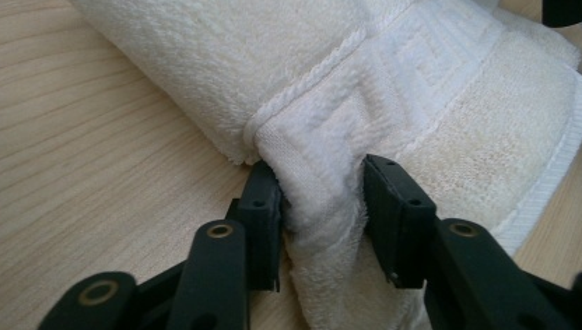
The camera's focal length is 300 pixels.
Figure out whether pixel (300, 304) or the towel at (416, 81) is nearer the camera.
pixel (300, 304)
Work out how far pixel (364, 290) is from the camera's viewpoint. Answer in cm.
8.4cm
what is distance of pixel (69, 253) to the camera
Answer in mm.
91mm
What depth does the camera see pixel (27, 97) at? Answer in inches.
4.3in
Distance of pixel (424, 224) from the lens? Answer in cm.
7.1cm
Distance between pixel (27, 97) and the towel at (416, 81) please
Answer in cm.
14.7cm
